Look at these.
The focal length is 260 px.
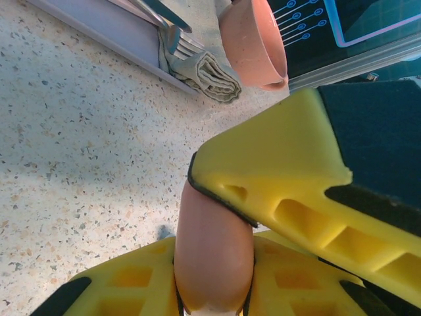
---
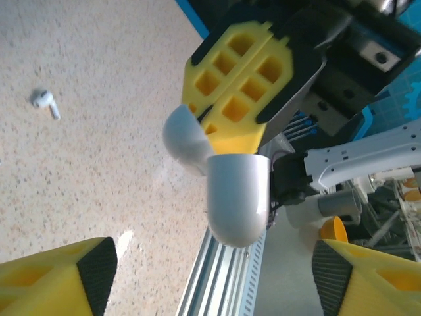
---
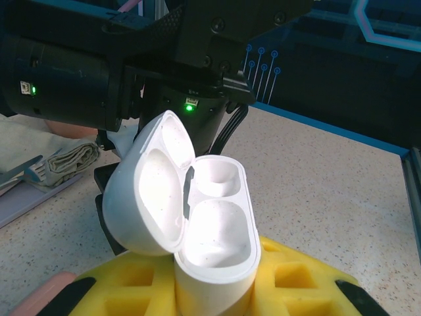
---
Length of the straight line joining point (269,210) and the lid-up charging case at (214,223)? 316 millimeters.
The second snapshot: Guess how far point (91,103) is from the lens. 334 millimeters.
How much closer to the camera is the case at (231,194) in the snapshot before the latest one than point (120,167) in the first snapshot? 109 millimeters.
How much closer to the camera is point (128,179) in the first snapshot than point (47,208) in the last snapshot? 129 millimeters.
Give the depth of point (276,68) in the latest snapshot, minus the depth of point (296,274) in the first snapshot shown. 611 millimeters.
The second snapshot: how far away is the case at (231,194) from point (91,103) 314 millimeters.
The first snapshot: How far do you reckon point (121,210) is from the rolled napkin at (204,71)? 142 millimeters.
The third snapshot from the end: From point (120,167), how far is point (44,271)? 78 millimeters.
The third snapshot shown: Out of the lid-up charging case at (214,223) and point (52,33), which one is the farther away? Point (52,33).
